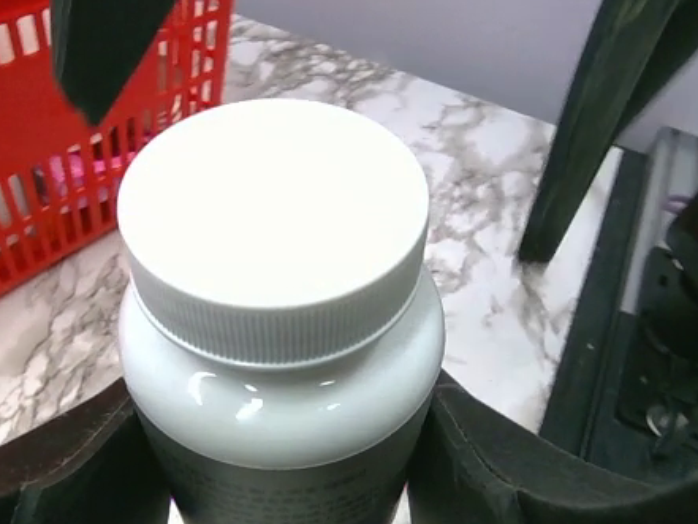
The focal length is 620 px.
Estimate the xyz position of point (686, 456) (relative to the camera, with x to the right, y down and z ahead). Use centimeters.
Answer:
(23.7, 13.7, 43.9)

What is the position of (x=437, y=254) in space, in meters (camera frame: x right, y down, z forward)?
(0.077, -0.006, 0.549)

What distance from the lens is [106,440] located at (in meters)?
0.089

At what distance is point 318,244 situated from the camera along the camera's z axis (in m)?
0.070

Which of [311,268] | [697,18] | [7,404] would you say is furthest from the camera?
[7,404]

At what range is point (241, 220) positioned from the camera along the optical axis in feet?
0.235

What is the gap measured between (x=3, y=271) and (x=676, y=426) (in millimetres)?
501

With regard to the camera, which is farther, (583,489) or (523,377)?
(523,377)

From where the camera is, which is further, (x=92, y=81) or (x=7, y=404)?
(x=7, y=404)

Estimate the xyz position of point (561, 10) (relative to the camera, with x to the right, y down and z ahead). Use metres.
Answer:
(0.223, -0.265, 0.673)

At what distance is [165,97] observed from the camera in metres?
0.462

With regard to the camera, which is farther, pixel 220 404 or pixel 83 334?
pixel 83 334

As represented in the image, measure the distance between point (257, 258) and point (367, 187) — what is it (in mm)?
17

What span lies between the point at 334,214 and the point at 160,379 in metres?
0.032

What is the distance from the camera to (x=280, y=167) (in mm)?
78

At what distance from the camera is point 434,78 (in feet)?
2.577

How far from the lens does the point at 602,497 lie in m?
0.065

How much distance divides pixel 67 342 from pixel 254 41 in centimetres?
45.7

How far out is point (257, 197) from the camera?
7.4cm

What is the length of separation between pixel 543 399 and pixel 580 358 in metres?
0.055

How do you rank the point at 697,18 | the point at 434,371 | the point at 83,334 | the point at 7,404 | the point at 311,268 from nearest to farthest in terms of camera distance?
the point at 311,268 → the point at 434,371 → the point at 697,18 → the point at 7,404 → the point at 83,334

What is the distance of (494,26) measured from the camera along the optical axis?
28.04 inches

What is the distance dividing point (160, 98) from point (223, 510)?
1.366ft
